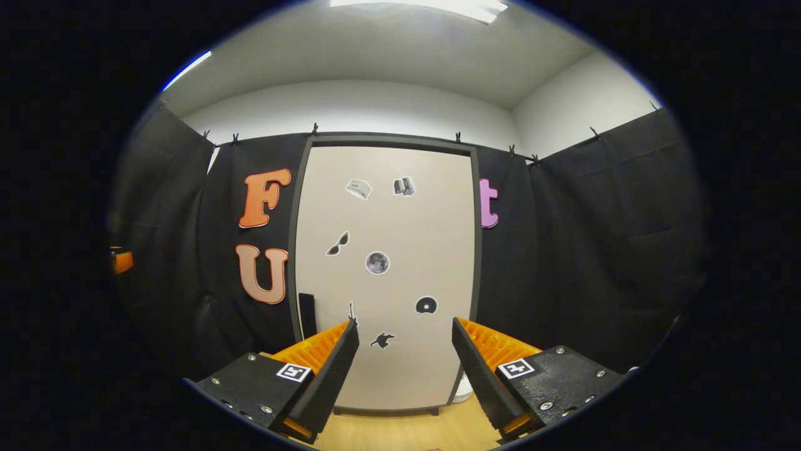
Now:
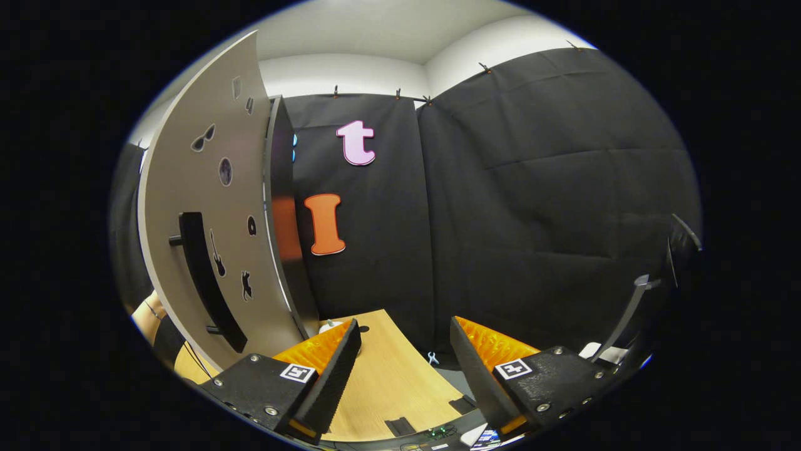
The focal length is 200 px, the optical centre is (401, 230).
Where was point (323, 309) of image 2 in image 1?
hidden
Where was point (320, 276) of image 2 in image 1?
hidden
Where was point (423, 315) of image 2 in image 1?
hidden
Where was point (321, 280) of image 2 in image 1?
hidden
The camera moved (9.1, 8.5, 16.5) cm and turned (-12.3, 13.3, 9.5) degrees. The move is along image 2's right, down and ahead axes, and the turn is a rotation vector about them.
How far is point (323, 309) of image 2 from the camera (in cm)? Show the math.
Same point in image 1: hidden, so can't triangulate
Estimated depth: about 83.1 cm
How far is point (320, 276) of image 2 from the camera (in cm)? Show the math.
Same point in image 1: hidden, so can't triangulate
Estimated depth: about 81.5 cm
